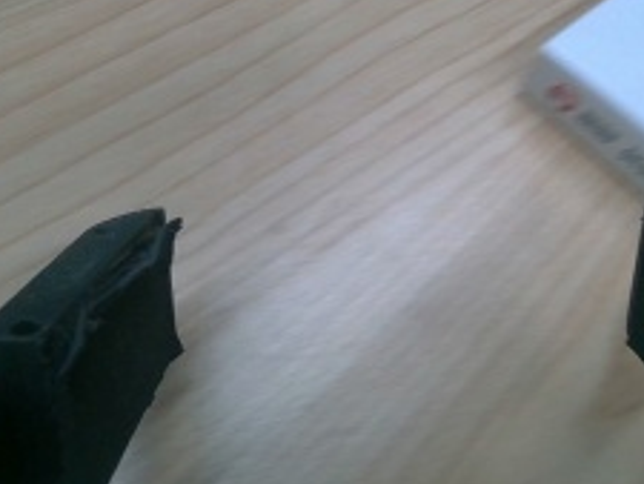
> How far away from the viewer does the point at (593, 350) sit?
11.8 centimetres, roughly.
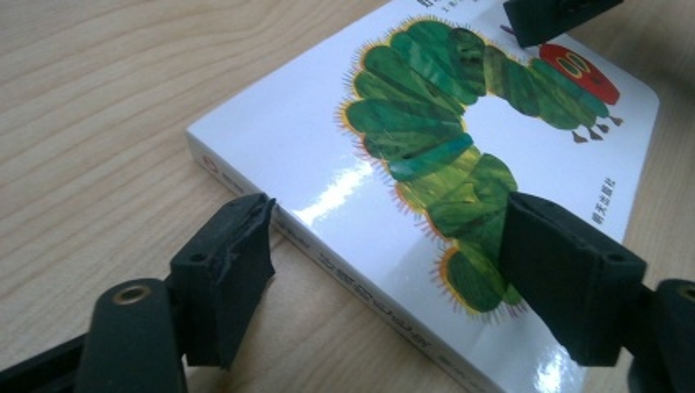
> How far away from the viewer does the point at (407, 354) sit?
10.3 centimetres, roughly.
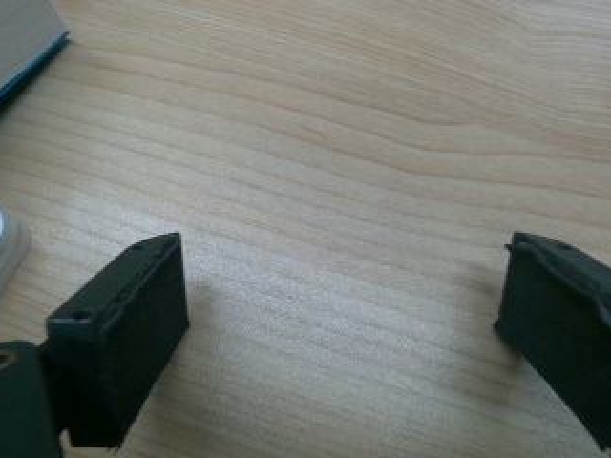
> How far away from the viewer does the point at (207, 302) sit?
10.5 centimetres, roughly.
